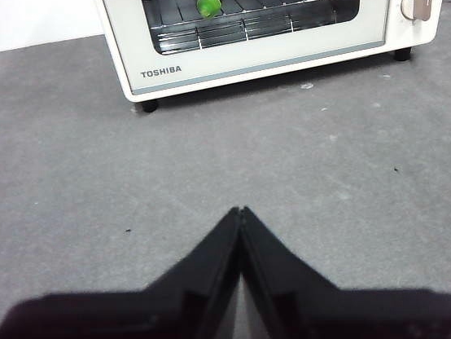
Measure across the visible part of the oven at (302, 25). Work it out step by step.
True span ≈ 35.8 cm
Edge pixels: (103, 25), (436, 25)
Apparent span = 436 - 103 = 333 px
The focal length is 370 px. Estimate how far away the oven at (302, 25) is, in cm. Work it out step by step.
Distance from the camera = focal length · true span / apparent span = 370 · 35.8 / 333 = 39.8 cm
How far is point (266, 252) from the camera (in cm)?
9.5
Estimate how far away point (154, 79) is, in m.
0.390
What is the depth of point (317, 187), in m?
0.297
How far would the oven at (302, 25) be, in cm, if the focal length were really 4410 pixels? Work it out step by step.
Distance from the camera = focal length · true span / apparent span = 4410 · 35.8 / 333 = 474.1 cm
